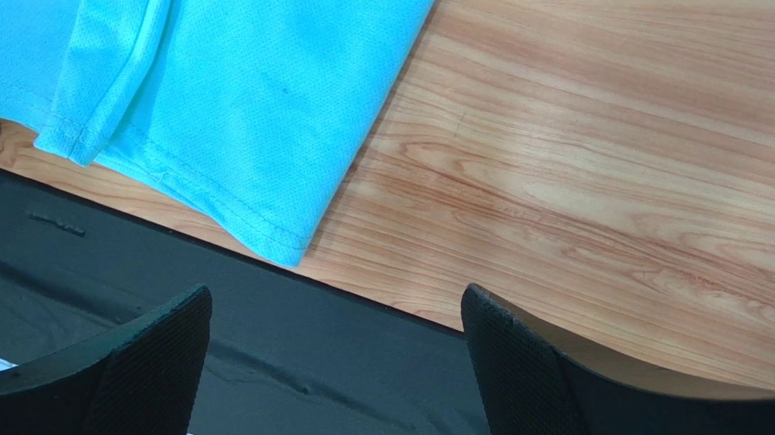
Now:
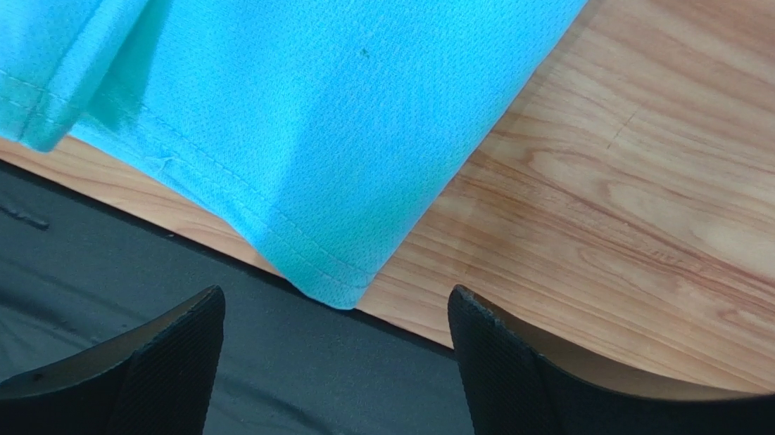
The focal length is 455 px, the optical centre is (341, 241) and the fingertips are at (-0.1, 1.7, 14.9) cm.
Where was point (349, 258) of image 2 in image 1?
[288, 228]
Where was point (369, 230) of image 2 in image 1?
[299, 207]
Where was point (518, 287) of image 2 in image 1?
[416, 246]
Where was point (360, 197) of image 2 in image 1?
[291, 186]
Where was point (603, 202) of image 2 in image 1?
[460, 175]
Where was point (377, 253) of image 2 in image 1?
[307, 223]
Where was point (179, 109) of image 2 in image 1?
[171, 139]
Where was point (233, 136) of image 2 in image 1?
[206, 153]
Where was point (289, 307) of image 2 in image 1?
[257, 278]
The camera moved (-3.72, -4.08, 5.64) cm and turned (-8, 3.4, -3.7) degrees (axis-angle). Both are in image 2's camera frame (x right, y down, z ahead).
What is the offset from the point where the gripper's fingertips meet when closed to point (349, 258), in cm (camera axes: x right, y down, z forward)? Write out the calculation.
Same point in image 1: (288, 228)
Lens distortion: small
With the camera's turn undone = (288, 228) rotated by (8, -3.4, 3.7) degrees = (262, 159)
Shift in y = 159 - 258 = -99 px
Pixels from centre = 159 - 241 = -82 px
Depth = (focal length * move down - pixels from centre * move ahead) / shift = (455 * (-4.08) - (-82) * 5.64) / (-99) = (-1856.4 - (-462.48)) / (-99) = -1393.92 / (-99) = 14.1 cm
Right of the camera = (x - centre x) * depth / focal length = (349 - 341) * 14.1 / 455 = 0.2 cm
Down from the camera = (y - centre y) * depth / focal length = (258 - 241) * 14.1 / 455 = 0.5 cm
Offset = (right, down, depth) - fingertips = (0.2, 0.5, 14.1) - (-0.1, 1.7, 14.9) = (0.3, -1.2, -0.8) cm
Between the fingers? maybe
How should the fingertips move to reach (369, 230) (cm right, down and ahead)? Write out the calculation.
Same point in image 1: (299, 207)
Lens distortion: small
With the camera's turn undone = (299, 207) rotated by (8, -3.4, 3.7) degrees = (275, 138)
Shift in x = 275 - 369 = -94 px
Pixels from centre = 275 - 341 = -66 px
Depth = (focal length * move right - pixels from centre * move ahead) / shift = (455 * (-3.72) - (-66) * 5.64) / (-94) = (-1692.6 - (-372.24)) / (-94) = -1320.36 / (-94) = 14.0 cm
Right of the camera = (x - centre x) * depth / focal length = (369 - 341) * 14.0 / 455 = 0.9 cm
Down from the camera = (y - centre y) * depth / focal length = (230 - 241) * 14.0 / 455 = -0.3 cm
Offset = (right, down, depth) - fingertips = (0.9, -0.3, 14.0) - (-0.1, 1.7, 14.9) = (1.0, -2.0, -0.9) cm
Between the fingers? no
